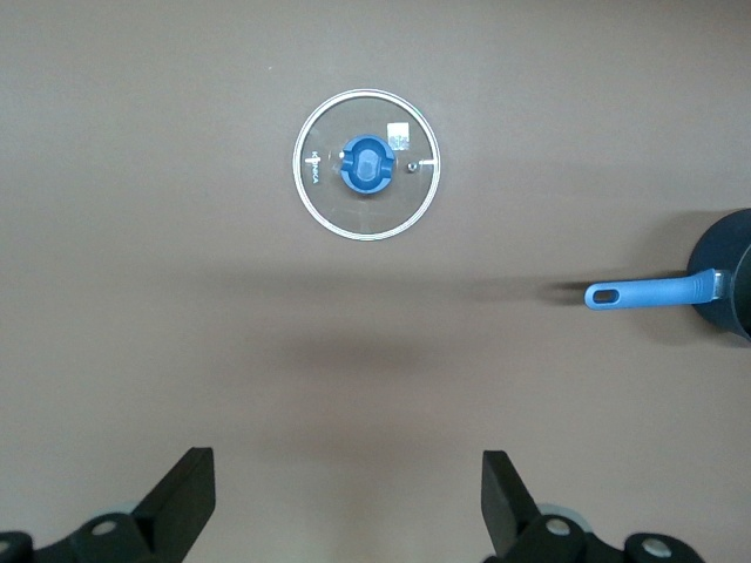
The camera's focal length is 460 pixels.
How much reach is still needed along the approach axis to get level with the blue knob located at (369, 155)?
Approximately 338 mm
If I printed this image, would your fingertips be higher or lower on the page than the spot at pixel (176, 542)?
Higher
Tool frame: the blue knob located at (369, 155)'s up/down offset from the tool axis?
Up by 174 mm
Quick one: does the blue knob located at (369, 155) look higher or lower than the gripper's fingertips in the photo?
Higher
